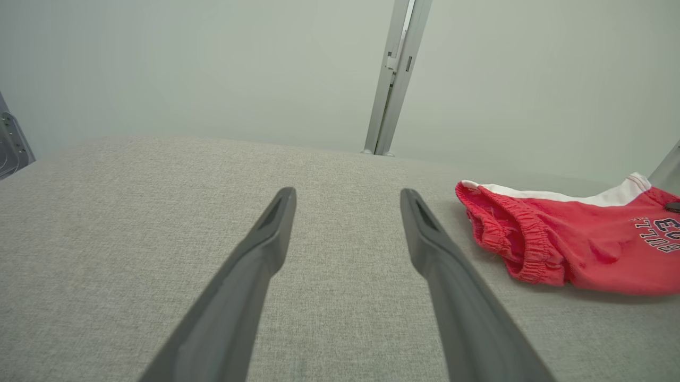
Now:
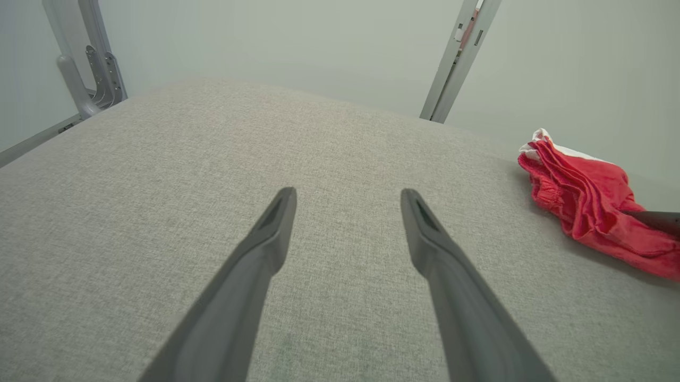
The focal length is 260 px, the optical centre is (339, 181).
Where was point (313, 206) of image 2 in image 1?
hidden
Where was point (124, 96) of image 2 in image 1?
[31, 159]
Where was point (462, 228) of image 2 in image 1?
[410, 300]
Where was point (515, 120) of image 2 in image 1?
[454, 137]
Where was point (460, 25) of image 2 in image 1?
[389, 53]
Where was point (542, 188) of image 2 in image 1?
[485, 230]
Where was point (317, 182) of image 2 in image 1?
hidden
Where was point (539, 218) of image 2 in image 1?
[492, 264]
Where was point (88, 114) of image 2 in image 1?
out of view
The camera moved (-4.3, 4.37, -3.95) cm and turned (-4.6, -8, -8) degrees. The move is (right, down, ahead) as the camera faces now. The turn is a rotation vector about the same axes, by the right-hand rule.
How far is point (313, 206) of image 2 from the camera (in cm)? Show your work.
In image 1: hidden, so can't triangulate
Depth by eye ≈ 23.5 cm
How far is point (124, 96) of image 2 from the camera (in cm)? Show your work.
In image 1: (31, 159)
Lens distortion: too large to triangulate
Depth by eye ≈ 85.7 cm
